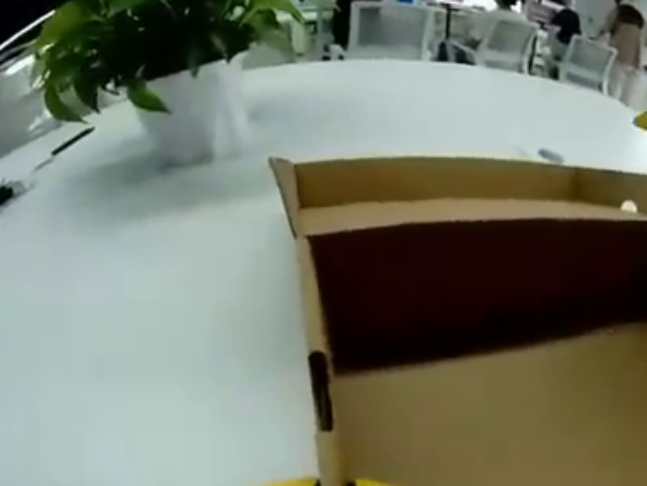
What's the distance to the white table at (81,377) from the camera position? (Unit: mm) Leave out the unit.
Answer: 213
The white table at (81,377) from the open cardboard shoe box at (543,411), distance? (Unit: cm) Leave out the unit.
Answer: 31.6
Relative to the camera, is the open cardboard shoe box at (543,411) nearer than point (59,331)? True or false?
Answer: true
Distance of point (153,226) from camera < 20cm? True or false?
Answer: false
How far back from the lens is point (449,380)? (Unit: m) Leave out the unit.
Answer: 0.189
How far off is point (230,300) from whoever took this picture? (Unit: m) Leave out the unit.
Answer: 0.260
